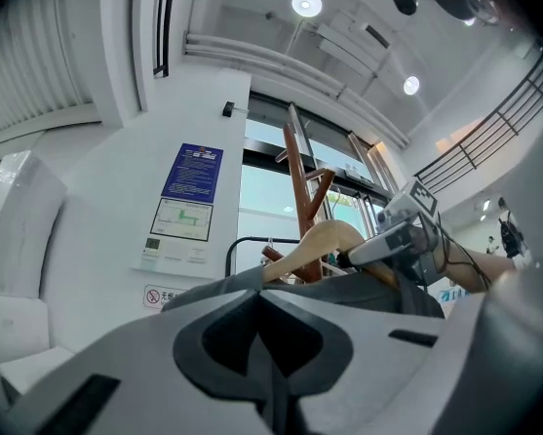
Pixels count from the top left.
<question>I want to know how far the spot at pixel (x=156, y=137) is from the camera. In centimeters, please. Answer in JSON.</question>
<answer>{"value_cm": 82.5}</answer>
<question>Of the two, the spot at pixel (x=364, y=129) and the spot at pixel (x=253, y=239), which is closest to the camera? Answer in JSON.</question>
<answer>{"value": "spot at pixel (x=253, y=239)"}</answer>
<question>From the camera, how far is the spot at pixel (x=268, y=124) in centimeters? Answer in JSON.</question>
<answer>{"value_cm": 219.0}</answer>
